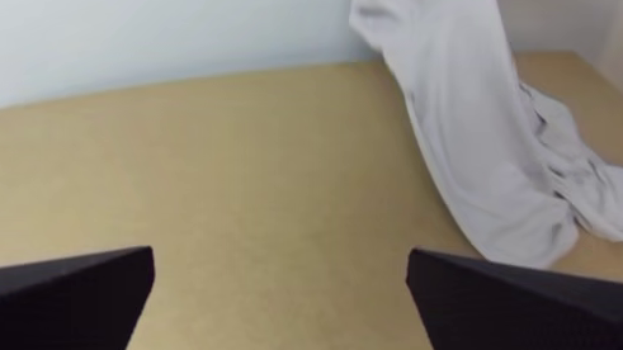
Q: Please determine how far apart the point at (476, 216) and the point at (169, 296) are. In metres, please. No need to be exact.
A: 0.35 metres
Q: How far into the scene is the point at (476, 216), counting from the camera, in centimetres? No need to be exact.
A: 49 centimetres
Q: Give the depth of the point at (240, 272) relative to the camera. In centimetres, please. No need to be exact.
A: 41 centimetres
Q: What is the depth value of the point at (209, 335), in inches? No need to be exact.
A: 14 inches
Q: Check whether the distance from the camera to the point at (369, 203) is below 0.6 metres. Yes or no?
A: yes
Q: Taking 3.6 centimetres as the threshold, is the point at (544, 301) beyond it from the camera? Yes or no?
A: yes
